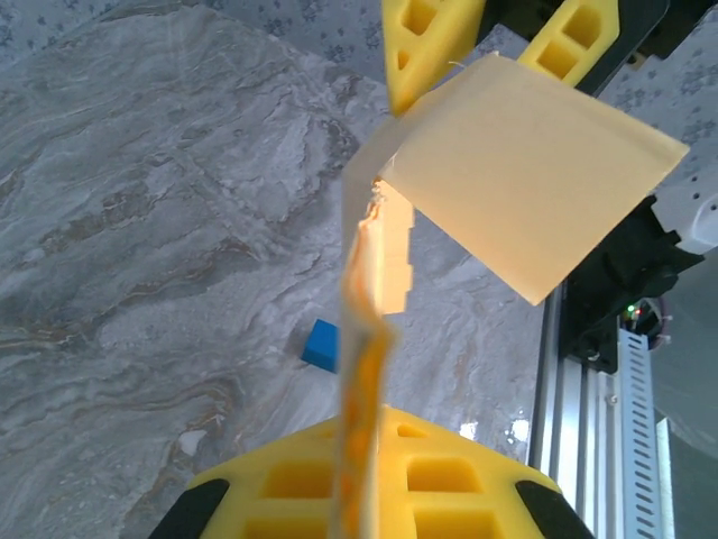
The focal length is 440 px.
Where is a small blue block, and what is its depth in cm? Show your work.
Location: (322, 343)
Endpoints: (317, 366), (333, 326)
Apparent size = √((333 - 317)² + (366 - 326)²) = 43 px
Real size ≈ 4.1 cm
Depth = focal length × real size / apparent size = 440 × 4.1 / 43 = 42.0 cm
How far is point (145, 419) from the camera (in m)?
0.361
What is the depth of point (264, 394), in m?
0.396
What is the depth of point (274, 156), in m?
0.557
